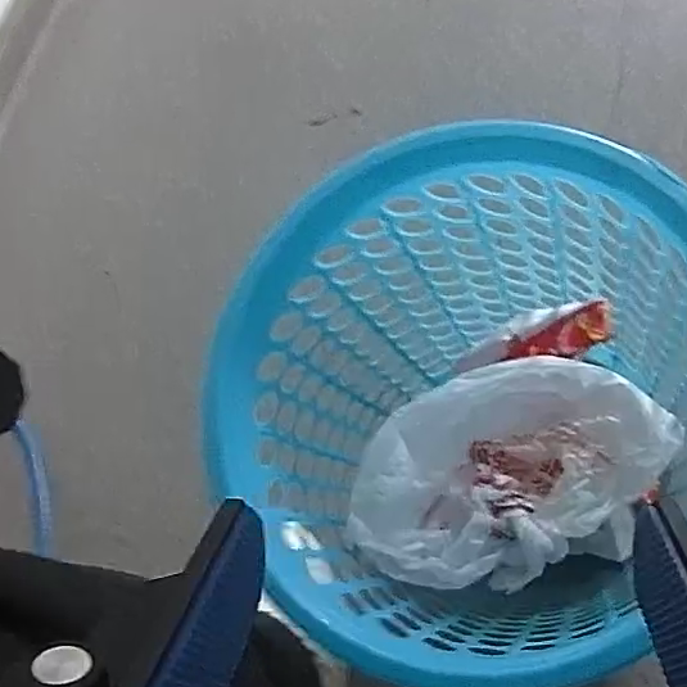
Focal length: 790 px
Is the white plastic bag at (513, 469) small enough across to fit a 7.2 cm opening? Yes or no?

No

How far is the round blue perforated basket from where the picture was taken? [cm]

45.1 cm

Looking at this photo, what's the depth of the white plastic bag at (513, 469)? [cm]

45.5 cm

